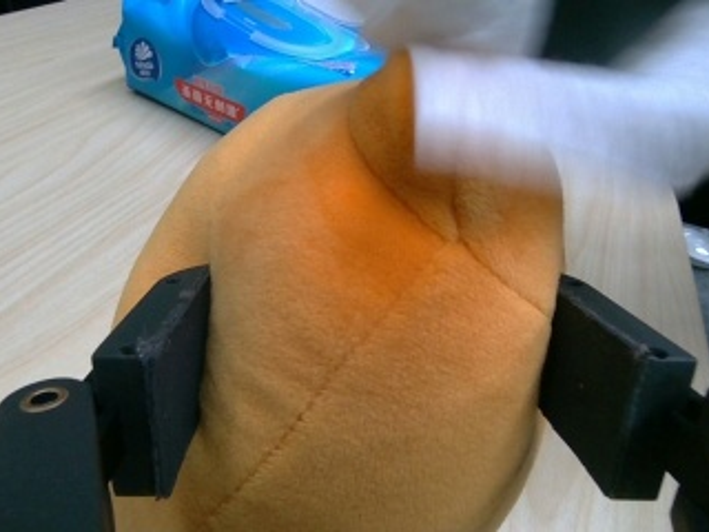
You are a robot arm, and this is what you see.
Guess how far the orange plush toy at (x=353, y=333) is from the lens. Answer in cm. It's roughly 7.0 cm from the lens.
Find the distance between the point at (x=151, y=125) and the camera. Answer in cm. The camera is 32.2 cm from the point at (x=151, y=125).
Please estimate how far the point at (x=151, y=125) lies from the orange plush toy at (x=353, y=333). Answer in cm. Straight line: 30.7 cm.
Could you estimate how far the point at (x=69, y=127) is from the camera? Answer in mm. 303 mm from the camera.
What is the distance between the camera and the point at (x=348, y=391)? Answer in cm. Estimated at 7.0 cm.
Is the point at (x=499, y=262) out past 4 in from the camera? No
